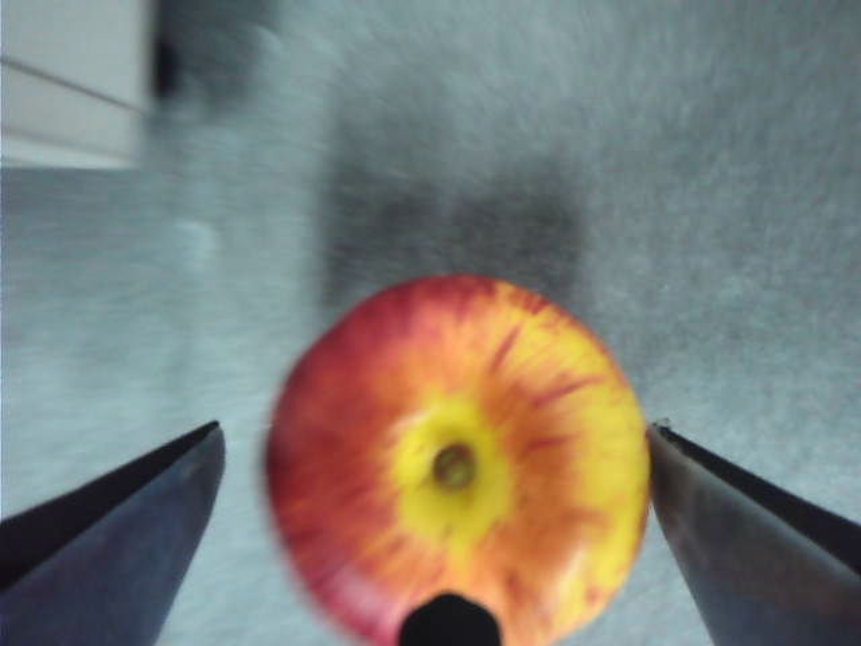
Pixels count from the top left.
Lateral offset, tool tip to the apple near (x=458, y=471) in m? Right: 0.003 m
